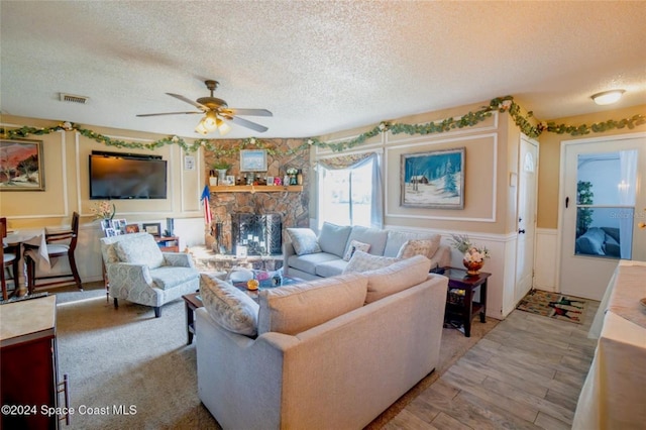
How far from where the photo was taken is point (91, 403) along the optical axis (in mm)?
2043

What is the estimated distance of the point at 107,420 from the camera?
189 cm

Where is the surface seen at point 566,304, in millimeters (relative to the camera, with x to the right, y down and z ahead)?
(3133, 1148, 3867)

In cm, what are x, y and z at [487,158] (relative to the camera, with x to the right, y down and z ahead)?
(190, -65, 348)

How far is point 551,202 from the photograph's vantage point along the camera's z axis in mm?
4332

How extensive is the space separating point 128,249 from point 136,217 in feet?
6.05

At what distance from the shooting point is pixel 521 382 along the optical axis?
2.30 metres

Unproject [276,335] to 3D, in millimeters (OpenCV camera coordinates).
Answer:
(-212, 544, 1357)

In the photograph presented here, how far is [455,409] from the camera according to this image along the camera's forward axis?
2.00 m

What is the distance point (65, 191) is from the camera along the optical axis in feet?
15.0

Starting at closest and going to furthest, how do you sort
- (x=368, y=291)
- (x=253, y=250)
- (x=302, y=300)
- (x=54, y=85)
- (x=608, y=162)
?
(x=302, y=300)
(x=368, y=291)
(x=54, y=85)
(x=608, y=162)
(x=253, y=250)

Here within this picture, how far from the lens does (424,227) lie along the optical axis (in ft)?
13.5

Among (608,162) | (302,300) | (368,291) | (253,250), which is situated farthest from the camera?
(253,250)

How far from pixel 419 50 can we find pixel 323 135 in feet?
10.7

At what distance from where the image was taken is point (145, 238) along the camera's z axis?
3.91m

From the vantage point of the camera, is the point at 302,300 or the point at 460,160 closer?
the point at 302,300

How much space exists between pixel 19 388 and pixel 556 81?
4.24 metres

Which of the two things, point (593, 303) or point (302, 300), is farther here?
point (593, 303)

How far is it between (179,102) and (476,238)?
391 cm

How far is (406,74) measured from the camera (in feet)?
8.91

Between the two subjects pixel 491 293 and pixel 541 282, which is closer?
pixel 491 293

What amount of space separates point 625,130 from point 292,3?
438 cm

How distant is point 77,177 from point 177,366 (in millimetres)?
3866
